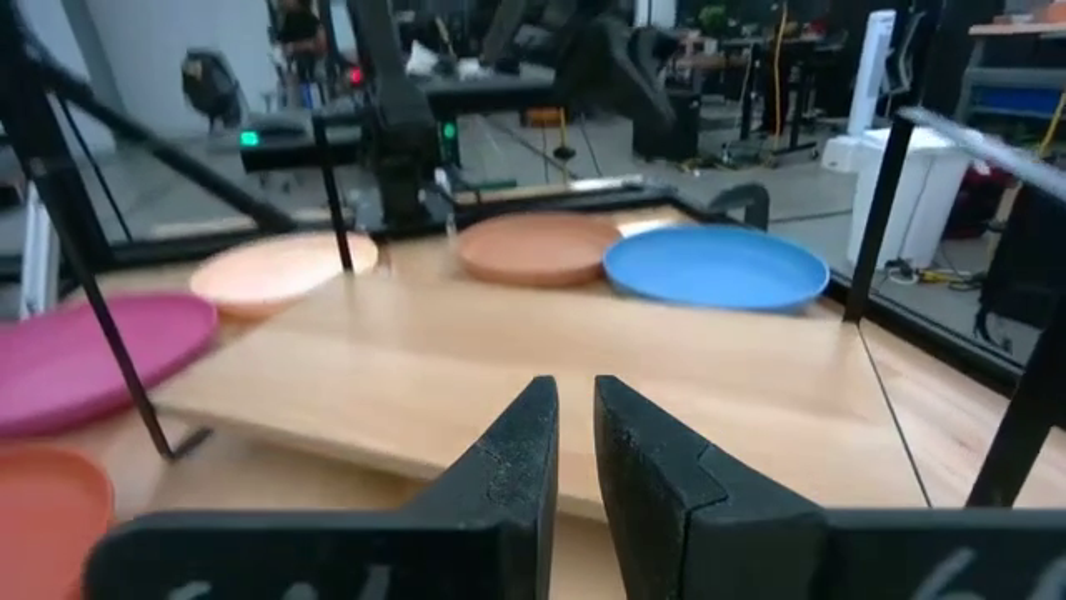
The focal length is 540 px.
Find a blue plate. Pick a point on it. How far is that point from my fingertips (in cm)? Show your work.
Where the fingertips would meet: at (582, 394), depth ~ 10.9 cm
Blue plate: at (693, 265), depth ~ 53.6 cm
Ahead = object depth - fingertip depth = 53.6 - 10.9 = 42.7 cm
Right of the fingertips ~ 15.3 cm
Down from the fingertips ~ -5.5 cm
Total distance = sqrt(ahead**2 + right**2 + down**2) = sqrt(42.7**2 + 15.3**2 + (-5.5)**2) = 45.7 cm
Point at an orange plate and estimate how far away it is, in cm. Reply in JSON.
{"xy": [535, 249], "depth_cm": 60.4}
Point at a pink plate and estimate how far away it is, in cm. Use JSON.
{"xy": [60, 377], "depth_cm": 41.9}
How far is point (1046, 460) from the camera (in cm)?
30.0
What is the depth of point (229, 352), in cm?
36.2
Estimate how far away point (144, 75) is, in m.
4.136
